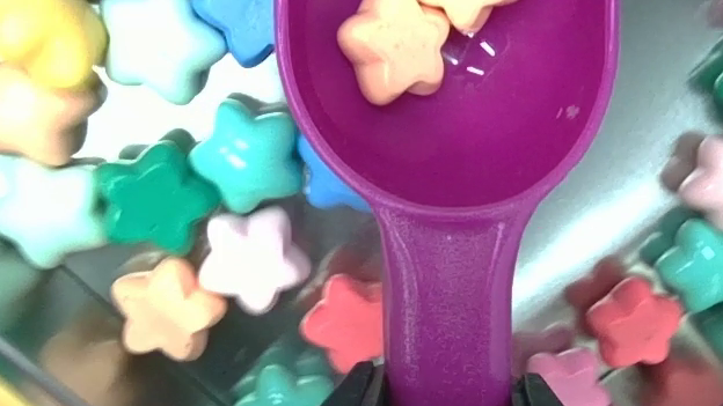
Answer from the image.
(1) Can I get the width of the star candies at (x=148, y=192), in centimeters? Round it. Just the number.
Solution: 2
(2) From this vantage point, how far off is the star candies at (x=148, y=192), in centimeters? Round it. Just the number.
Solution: 15
